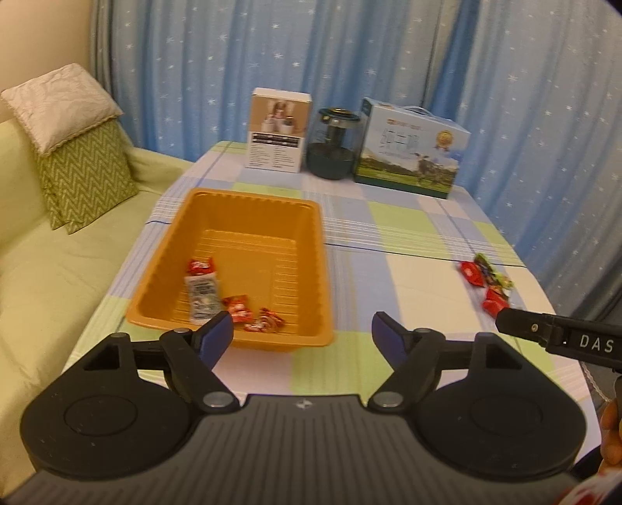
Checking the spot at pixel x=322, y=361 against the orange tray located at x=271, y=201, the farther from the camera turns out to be the orange tray located at x=271, y=201.
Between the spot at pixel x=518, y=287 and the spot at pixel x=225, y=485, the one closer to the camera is the spot at pixel x=225, y=485.
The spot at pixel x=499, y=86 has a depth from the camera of 0.644 m.
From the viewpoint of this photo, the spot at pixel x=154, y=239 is 0.432 m away.
